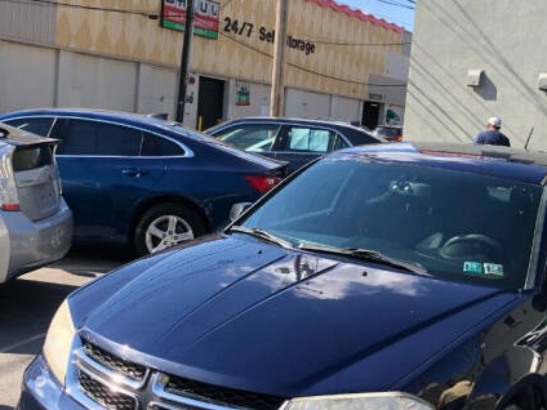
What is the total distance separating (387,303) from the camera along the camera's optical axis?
2.75m

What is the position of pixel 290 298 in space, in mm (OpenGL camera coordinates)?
(64, -338, -2774)

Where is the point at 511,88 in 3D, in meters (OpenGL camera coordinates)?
(5.03, 2.47, -16.06)

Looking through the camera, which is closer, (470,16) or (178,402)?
(178,402)

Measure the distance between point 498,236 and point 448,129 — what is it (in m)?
14.0

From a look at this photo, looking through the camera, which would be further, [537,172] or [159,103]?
[159,103]

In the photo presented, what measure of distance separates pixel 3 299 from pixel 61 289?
536 millimetres

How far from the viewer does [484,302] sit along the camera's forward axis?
2817 mm

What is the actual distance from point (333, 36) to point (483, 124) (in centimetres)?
3147

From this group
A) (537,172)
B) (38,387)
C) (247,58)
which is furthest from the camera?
(247,58)

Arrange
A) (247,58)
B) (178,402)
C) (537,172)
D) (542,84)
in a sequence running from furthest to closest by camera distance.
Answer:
1. (247,58)
2. (542,84)
3. (537,172)
4. (178,402)

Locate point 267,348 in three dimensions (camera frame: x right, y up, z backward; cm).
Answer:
(-2, -45, -243)

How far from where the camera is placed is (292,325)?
8.40 ft

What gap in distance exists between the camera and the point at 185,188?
289 inches

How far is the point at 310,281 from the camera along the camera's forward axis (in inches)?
116

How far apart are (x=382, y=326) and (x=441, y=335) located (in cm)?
20

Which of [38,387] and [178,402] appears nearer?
[178,402]

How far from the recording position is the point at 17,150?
18.0 feet

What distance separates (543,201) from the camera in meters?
3.42

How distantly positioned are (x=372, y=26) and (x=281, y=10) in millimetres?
35005

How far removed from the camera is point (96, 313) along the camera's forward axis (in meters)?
2.80

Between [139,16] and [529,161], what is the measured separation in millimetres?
33321

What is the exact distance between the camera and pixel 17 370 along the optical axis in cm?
451
